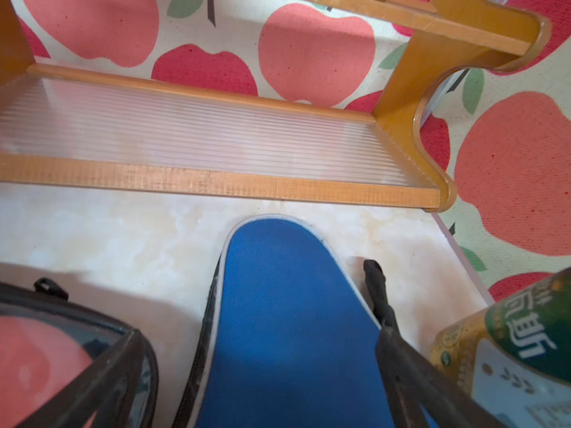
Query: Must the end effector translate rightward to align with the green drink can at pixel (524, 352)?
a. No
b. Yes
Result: b
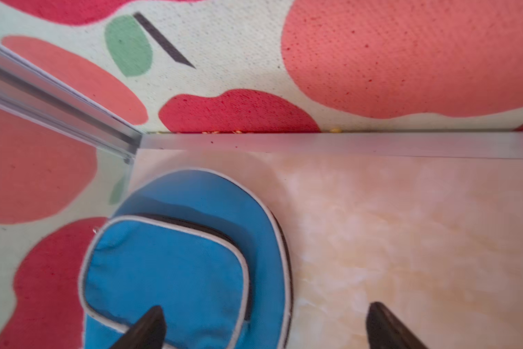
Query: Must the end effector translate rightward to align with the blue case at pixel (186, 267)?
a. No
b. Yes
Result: a
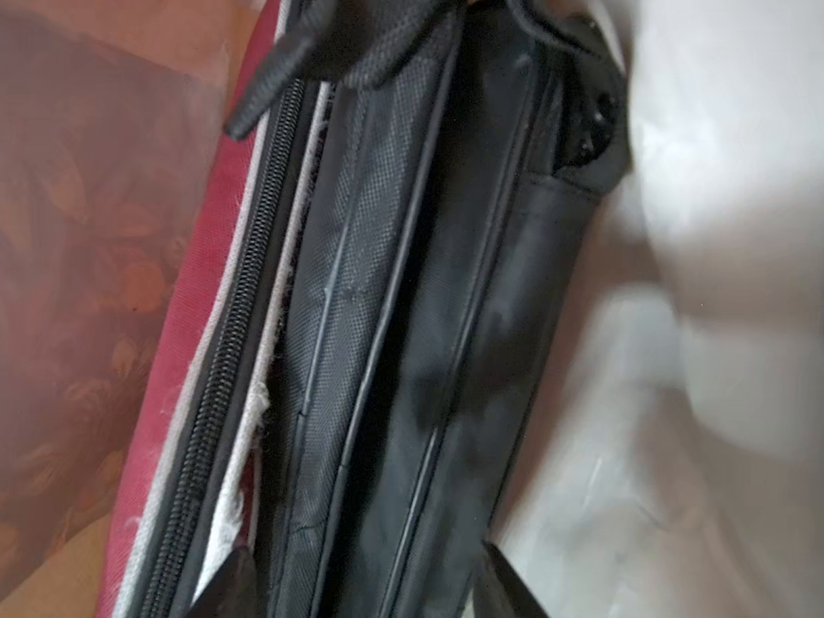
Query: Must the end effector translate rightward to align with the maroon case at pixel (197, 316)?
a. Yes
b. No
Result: b
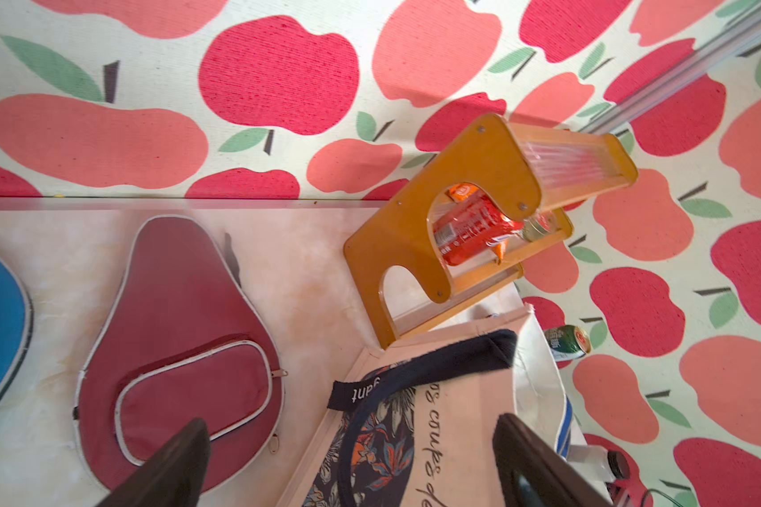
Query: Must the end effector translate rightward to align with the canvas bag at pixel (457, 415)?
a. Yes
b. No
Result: a
